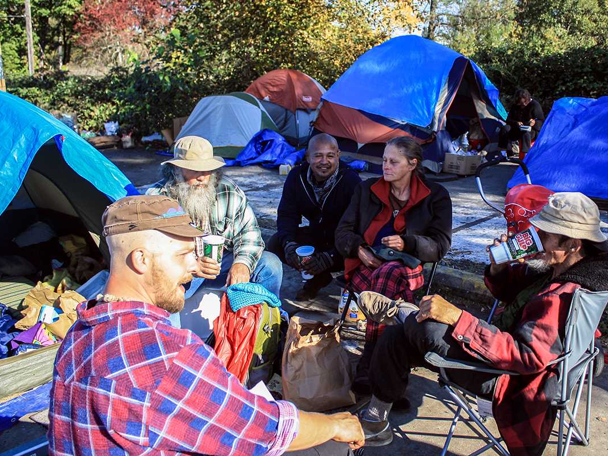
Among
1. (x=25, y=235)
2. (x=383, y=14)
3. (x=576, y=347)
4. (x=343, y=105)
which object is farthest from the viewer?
(x=383, y=14)

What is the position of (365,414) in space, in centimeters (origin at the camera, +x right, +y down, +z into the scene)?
(31, 94, 274)

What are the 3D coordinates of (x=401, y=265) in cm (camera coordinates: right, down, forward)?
(60, 23, 338)

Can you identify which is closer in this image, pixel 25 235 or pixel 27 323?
pixel 27 323

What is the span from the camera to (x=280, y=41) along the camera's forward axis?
13.7 m

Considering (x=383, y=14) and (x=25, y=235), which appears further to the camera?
(x=383, y=14)

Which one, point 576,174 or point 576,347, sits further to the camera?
point 576,174

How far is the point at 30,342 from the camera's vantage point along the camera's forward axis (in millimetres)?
3493

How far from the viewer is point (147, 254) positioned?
1.64 m

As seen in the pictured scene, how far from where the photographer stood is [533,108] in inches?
380

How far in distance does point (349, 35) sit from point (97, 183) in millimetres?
11630

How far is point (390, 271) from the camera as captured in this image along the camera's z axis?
3.37 meters

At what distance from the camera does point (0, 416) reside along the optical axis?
2.99 metres

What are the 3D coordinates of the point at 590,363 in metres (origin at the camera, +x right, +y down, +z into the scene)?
(1.38, 0.65, 2.61)

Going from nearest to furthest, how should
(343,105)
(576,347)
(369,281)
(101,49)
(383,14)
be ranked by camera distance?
1. (576,347)
2. (369,281)
3. (343,105)
4. (383,14)
5. (101,49)

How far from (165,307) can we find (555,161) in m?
6.77

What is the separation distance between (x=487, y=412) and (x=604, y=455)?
2.33 feet

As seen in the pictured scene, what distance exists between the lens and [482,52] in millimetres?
14064

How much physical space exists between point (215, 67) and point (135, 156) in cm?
359

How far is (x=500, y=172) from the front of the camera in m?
9.53

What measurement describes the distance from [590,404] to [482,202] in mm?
4875

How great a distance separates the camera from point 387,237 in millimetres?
3409

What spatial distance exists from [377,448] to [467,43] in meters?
18.4
